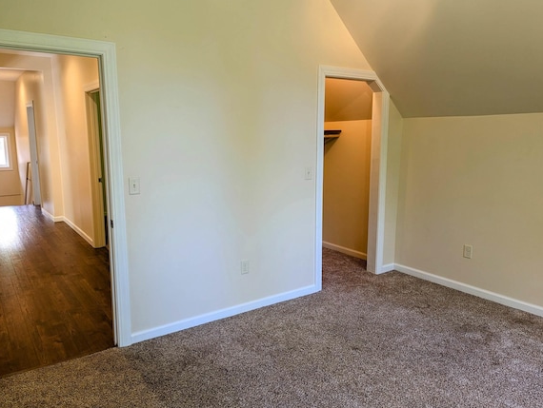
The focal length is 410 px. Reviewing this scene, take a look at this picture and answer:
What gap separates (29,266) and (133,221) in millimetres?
2636

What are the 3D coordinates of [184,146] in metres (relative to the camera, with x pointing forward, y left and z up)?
(2.99, 0.65, 0.42)

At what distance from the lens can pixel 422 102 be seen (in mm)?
3924

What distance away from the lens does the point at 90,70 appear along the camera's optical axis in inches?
187

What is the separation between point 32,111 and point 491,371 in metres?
8.50

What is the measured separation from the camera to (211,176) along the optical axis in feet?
10.3

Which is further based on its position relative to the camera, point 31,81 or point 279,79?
point 31,81

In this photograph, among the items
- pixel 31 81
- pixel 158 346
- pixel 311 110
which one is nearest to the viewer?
pixel 158 346

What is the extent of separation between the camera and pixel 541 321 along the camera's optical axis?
3.32 m

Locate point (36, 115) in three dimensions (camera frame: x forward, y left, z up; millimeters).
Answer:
(7388, 4341, 1638)

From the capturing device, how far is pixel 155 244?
9.72ft

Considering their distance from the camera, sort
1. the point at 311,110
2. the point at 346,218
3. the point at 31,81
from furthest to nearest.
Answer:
1. the point at 31,81
2. the point at 346,218
3. the point at 311,110

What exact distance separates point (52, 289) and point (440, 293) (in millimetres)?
3786

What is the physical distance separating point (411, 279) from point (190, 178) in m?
2.61

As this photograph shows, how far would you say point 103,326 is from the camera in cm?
326

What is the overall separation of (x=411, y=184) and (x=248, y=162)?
194cm

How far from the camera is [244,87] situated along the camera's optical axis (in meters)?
3.21

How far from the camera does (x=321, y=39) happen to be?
357cm

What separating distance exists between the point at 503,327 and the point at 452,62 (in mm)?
2145

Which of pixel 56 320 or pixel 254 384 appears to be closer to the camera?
pixel 254 384

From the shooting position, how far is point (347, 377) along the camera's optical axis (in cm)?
254

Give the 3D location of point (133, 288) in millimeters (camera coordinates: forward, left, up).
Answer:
(2909, 992, -610)
